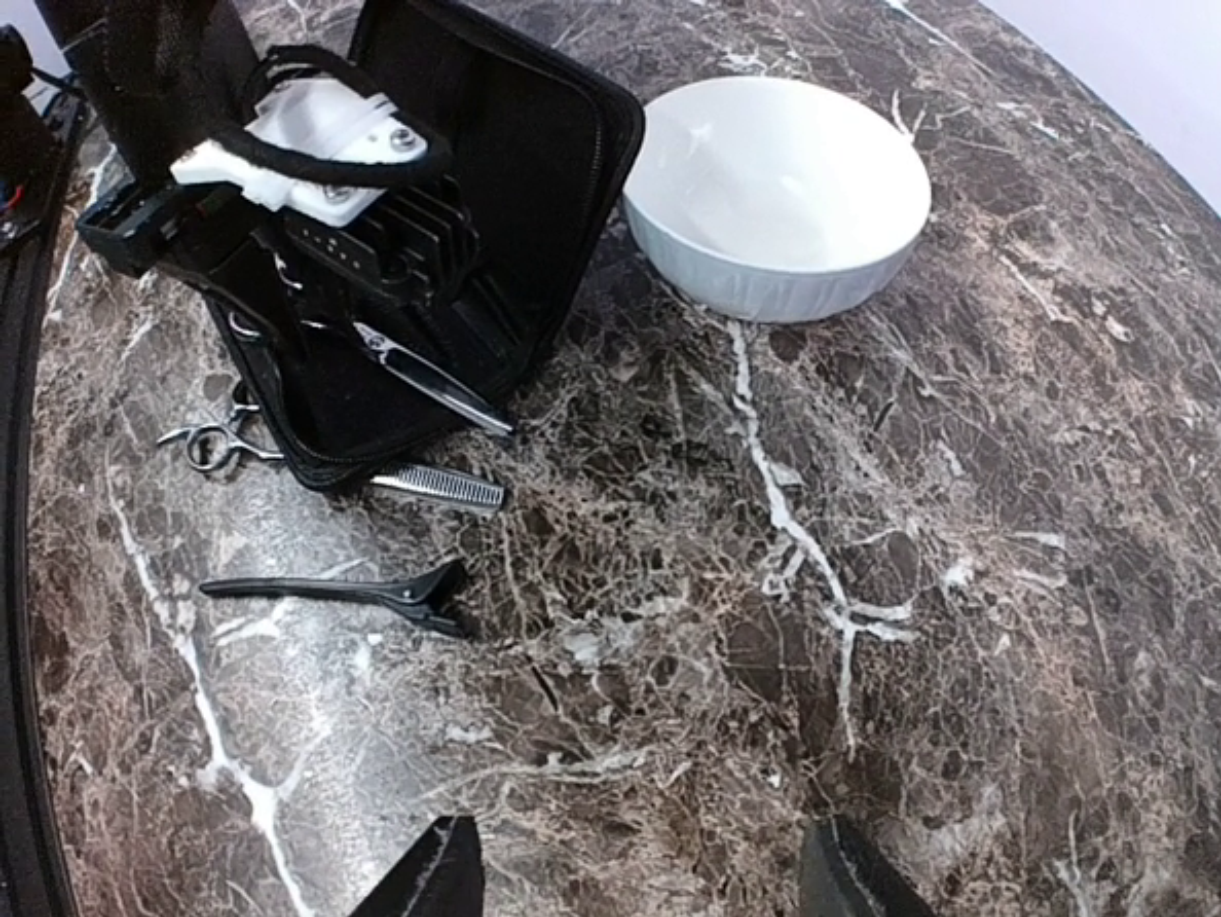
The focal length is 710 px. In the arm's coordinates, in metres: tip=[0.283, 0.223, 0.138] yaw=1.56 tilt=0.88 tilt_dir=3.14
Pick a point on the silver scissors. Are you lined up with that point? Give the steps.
Silver scissors: at (212, 443)
Spot straight below the gripper: (646, 825)
Error right in the image ≈ -0.192 m
Error up in the image ≈ 0.144 m
Image right, in the arm's axes = (cos(yaw), sin(yaw)) = (cos(1.56), sin(1.56)) = (0.011, 1.000)
Image up, in the arm's axes = (-sin(yaw), cos(yaw)) = (-1.000, 0.011)
Move = error right × image right + error up × image up = -0.192 × (0.011, 1.000) + 0.144 × (-1.000, 0.011) = (-0.146, -0.190) m
New position = tip + move = (0.283, 0.223) + (-0.146, -0.190) = (0.137, 0.033) m
Distance to move = √((-0.146)² + (-0.190)²) = 0.240 m
Lined up (within 0.02 m)? 0.240 ≥ 0.02, so no
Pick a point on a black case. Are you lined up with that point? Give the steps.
Black case: at (545, 134)
Spot straight below the gripper: (646, 825)
Error right in the image ≈ -0.036 m
Error up in the image ≈ 0.230 m
Image right, in the arm's axes = (cos(yaw), sin(yaw)) = (cos(1.56), sin(1.56)) = (0.011, 1.000)
Image up, in the arm's axes = (-sin(yaw), cos(yaw)) = (-1.000, 0.011)
Move = error right × image right + error up × image up = -0.036 × (0.011, 1.000) + 0.230 × (-1.000, 0.011) = (-0.230, -0.033) m
New position = tip + move = (0.283, 0.223) + (-0.230, -0.033) = (0.053, 0.190) m
Distance to move = √((-0.230)² + (-0.033)²) = 0.232 m
Lined up (within 0.02 m)? 0.232 ≥ 0.02, so no
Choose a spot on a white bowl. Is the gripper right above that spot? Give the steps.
White bowl: at (778, 200)
Spot straight below the gripper: (646, 825)
Error right in the image ≈ 0.056 m
Error up in the image ≈ 0.239 m
Image right, in the arm's axes = (cos(yaw), sin(yaw)) = (cos(1.56), sin(1.56)) = (0.011, 1.000)
Image up, in the arm's axes = (-sin(yaw), cos(yaw)) = (-1.000, 0.011)
Move = error right × image right + error up × image up = 0.056 × (0.011, 1.000) + 0.239 × (-1.000, 0.011) = (-0.238, 0.059) m
New position = tip + move = (0.283, 0.223) + (-0.238, 0.059) = (0.045, 0.282) m
Distance to move = √((-0.238)² + 0.059²) = 0.245 m
Lined up (within 0.02 m)? 0.245 ≥ 0.02, so no
